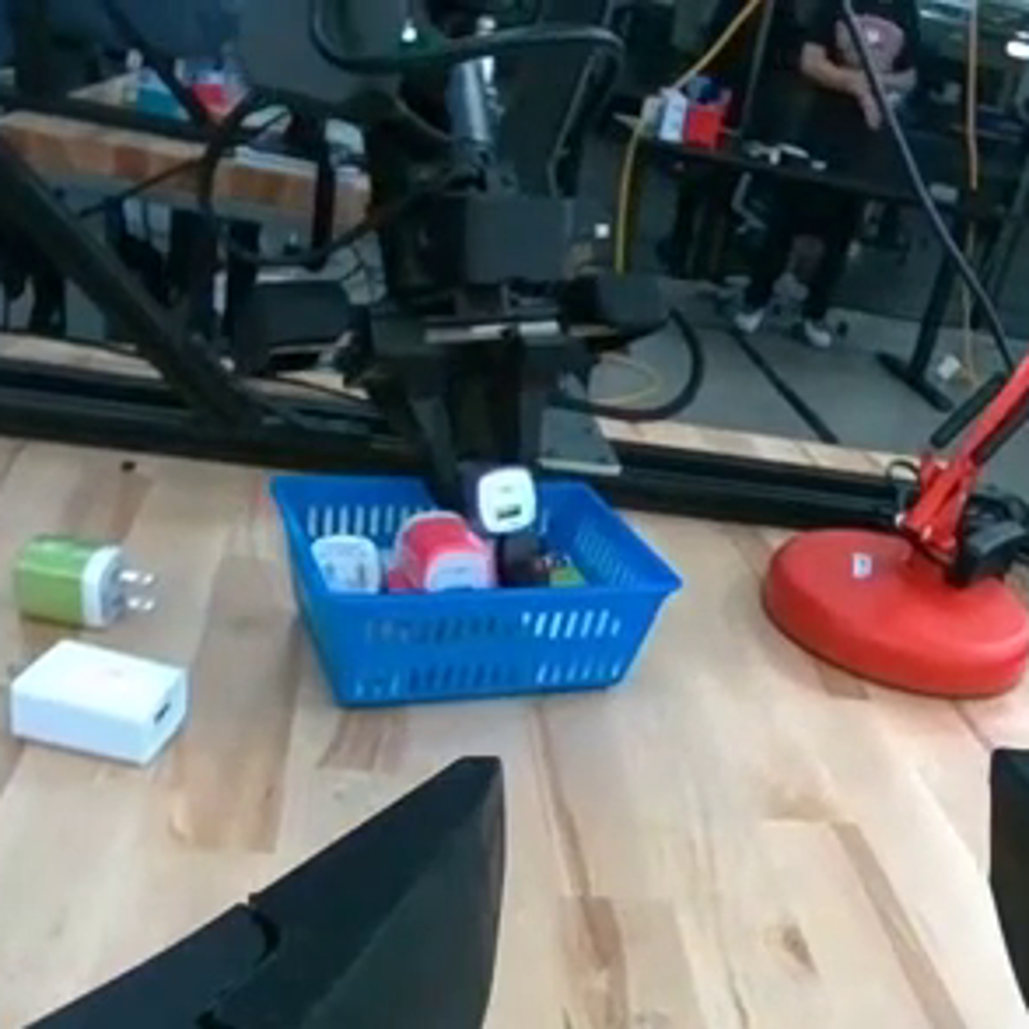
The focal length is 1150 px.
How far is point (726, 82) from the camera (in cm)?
374.3
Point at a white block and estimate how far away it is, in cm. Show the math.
Position in the image: (96, 701)
Endpoints: (85, 750), (110, 652)
Apparent size = √((110 − 85)² + (750 − 652)²) = 101 px
Physical size ≈ 3.6 cm
Depth = focal length × physical size / apparent size = 1150 × 3.6 / 101 = 41.0 cm
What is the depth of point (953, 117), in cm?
450.4
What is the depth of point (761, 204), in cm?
440.2
